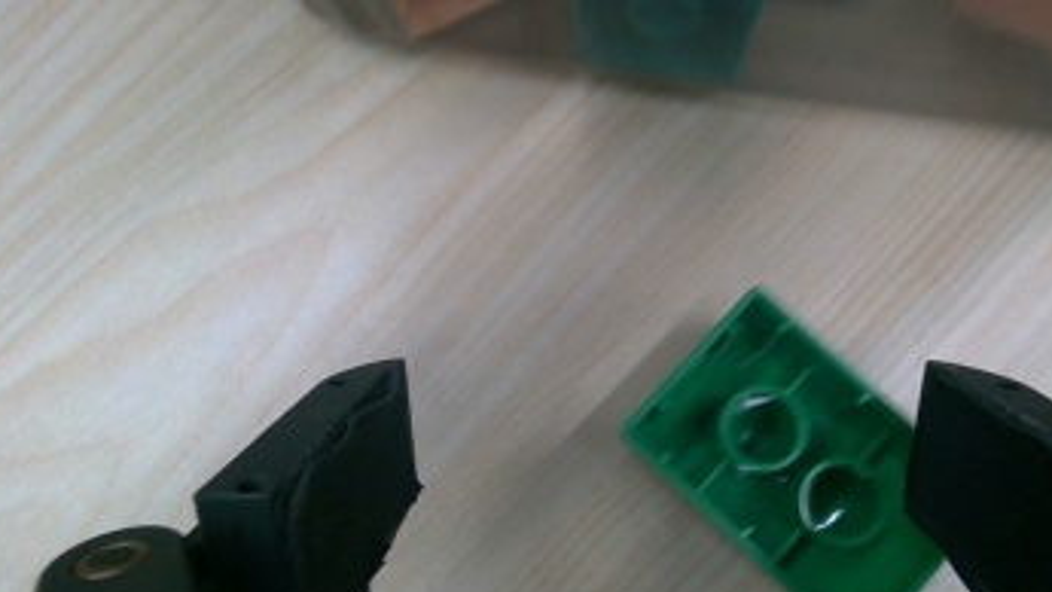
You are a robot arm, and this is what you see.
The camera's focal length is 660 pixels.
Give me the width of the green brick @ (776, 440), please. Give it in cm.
3.2
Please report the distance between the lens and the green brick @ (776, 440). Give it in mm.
105
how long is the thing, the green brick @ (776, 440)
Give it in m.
0.049
